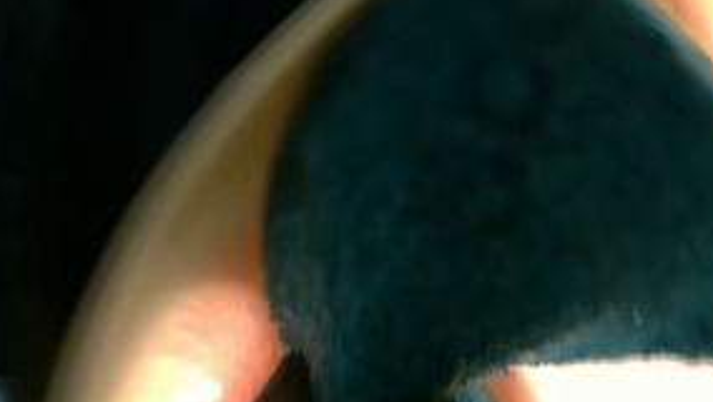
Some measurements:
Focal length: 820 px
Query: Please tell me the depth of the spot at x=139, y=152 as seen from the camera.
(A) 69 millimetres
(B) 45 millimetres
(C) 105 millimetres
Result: (C) 105 millimetres
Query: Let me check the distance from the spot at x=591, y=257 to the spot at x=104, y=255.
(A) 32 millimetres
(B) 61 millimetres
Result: (B) 61 millimetres
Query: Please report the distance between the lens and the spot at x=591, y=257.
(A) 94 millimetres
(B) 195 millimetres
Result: (A) 94 millimetres
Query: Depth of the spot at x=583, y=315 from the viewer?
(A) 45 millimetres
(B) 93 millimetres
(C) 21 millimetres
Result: (B) 93 millimetres
